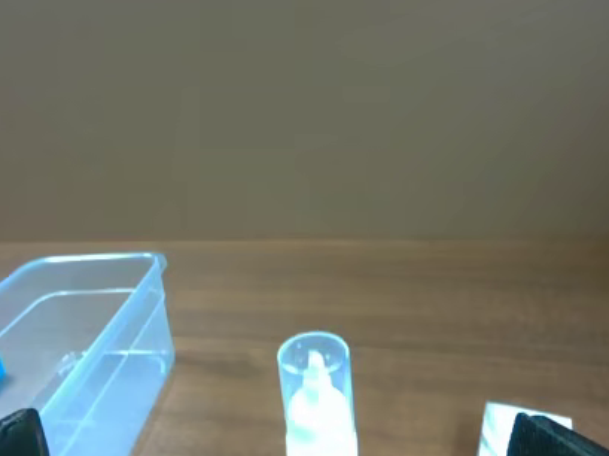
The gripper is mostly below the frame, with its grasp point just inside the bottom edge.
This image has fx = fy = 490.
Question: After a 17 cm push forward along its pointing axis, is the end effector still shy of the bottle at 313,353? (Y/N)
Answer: N

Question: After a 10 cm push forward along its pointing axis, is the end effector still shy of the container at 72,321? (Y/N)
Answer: Y

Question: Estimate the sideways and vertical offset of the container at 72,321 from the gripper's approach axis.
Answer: 19.6 cm left; 15.7 cm down

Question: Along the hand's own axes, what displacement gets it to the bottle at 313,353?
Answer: 0.9 cm right; 4.4 cm down; 8.9 cm forward

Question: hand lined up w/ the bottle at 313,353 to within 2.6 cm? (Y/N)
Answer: N

